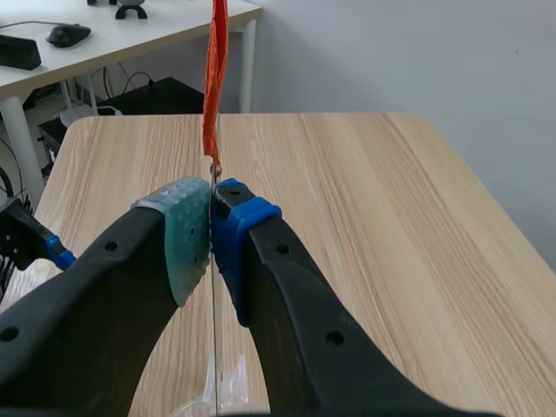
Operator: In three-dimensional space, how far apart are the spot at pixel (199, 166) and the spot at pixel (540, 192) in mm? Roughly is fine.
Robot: 706 mm.
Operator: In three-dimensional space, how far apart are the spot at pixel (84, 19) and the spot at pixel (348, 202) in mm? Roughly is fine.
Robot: 873 mm.
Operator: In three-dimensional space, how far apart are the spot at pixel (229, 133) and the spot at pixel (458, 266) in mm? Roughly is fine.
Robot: 388 mm.
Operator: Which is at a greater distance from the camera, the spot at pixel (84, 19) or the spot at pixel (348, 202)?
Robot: The spot at pixel (84, 19).
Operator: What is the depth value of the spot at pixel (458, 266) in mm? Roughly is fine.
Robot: 528 mm.
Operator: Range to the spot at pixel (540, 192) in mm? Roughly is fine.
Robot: 924 mm.
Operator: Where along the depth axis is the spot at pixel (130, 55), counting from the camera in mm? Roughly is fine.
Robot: 956 mm.
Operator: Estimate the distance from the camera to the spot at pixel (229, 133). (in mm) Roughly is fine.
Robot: 710 mm.
